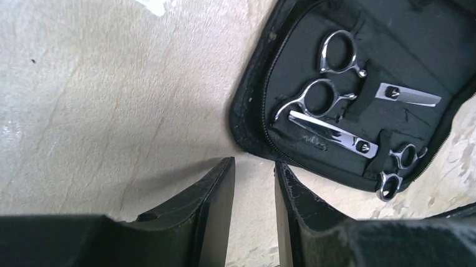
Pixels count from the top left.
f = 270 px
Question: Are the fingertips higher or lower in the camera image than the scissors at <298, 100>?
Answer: The fingertips are lower in the camera image.

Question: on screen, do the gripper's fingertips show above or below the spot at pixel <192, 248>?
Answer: The gripper's fingertips appear above the spot at pixel <192, 248> in the frame.

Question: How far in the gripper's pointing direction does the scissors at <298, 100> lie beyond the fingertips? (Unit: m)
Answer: Looks like 0.03 m.

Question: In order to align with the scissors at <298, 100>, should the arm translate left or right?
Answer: Right, as far as I can tell.

